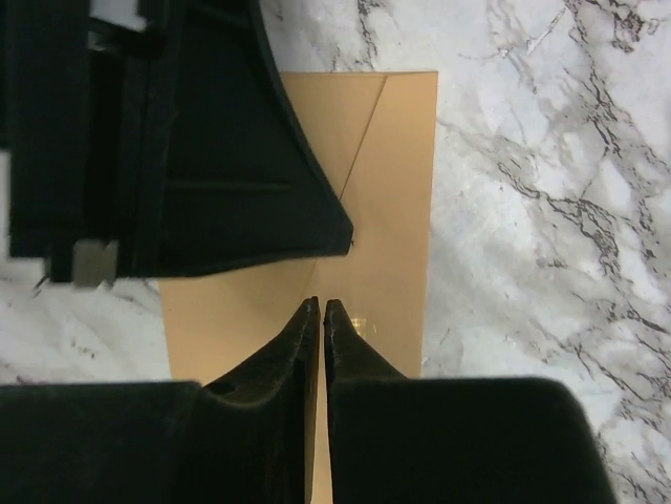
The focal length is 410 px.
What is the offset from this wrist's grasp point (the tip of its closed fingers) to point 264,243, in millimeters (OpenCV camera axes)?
(-17, -23, -21)

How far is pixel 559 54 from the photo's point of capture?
143 millimetres

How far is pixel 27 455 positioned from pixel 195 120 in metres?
0.088

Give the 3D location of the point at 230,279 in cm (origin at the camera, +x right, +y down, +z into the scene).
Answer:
(-4.5, 1.0, 16.9)

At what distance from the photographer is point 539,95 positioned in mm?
147

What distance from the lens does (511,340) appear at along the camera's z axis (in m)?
0.176

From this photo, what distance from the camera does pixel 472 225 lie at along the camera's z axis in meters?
0.162

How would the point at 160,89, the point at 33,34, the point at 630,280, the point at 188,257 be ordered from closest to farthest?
1. the point at 33,34
2. the point at 160,89
3. the point at 188,257
4. the point at 630,280

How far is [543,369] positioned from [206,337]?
14.8 centimetres

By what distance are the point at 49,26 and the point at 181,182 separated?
43mm

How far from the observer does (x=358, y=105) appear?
0.489 feet

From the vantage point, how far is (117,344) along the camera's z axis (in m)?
0.182

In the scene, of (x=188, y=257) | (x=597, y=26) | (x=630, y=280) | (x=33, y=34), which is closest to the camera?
(x=33, y=34)

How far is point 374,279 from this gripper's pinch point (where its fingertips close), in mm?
29

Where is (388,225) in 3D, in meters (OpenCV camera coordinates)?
(0.019, -0.012, 0.161)

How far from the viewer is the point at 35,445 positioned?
3.1 centimetres

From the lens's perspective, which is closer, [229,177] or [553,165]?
[229,177]

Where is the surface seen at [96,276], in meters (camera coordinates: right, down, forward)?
(-0.043, 0.004, 0.073)

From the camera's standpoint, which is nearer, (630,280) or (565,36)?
(565,36)

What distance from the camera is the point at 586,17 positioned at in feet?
0.458

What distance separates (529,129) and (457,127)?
0.088 feet

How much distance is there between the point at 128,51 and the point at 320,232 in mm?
80

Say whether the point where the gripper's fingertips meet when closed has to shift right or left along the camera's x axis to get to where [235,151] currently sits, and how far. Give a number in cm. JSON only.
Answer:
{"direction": "left", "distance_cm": 2.2}

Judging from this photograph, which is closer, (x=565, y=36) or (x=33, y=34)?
(x=33, y=34)

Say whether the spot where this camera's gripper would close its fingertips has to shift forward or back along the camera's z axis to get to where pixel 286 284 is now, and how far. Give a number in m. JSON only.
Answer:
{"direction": "forward", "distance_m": 0.020}

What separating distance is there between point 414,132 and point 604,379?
138 millimetres

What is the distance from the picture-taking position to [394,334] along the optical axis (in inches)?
6.87
